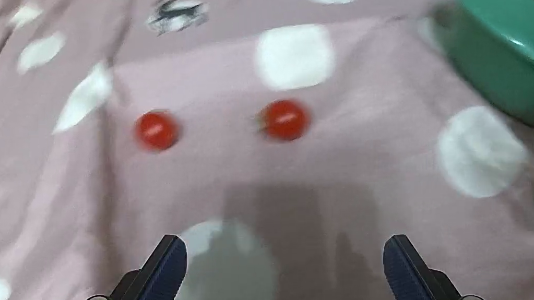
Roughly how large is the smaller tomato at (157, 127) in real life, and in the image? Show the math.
Real span ≈ 2.7 cm
Endpoints: (157, 110), (157, 150)
Apparent span = 150 - 110 = 40 px
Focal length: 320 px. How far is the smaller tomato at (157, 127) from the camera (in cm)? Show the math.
Depth = focal length * real span / apparent span = 320 * 2.7 / 40 = 21.6 cm
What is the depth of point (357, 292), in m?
0.159
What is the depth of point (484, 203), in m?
0.188
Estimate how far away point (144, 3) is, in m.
0.362
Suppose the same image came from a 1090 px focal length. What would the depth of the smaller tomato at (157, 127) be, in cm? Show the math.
Depth = focal length * real span / apparent span = 1090 * 2.7 / 40 = 73.6 cm
